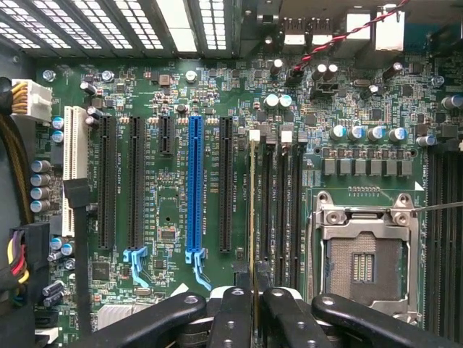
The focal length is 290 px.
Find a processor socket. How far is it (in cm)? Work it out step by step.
Location: (362, 264)
Edge pixels: (320, 257), (417, 257)
Apparent size = 417 − 320 = 97 px
Real size ≈ 6.7 cm
Depth = focal length × real size / apparent size = 290 × 6.7 / 97 = 20.0 cm
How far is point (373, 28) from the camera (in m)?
0.168
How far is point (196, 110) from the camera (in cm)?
19.8
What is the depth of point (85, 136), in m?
0.193
